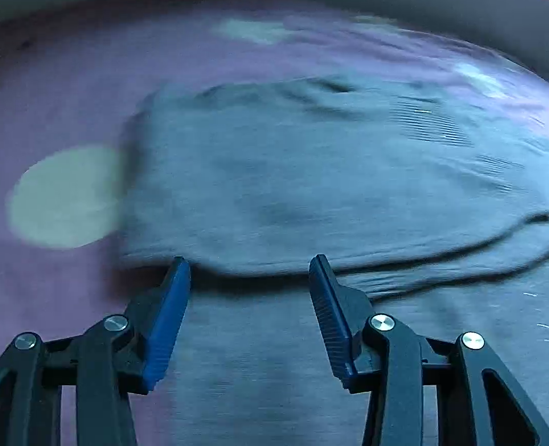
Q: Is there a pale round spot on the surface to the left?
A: Yes, there is a pale round spot on the left side.
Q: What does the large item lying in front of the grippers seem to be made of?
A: Soft woven or knit fabric
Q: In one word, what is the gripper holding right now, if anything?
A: Nothing
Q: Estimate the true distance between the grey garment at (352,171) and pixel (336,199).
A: 0.034 m.
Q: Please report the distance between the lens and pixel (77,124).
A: 0.235 m.
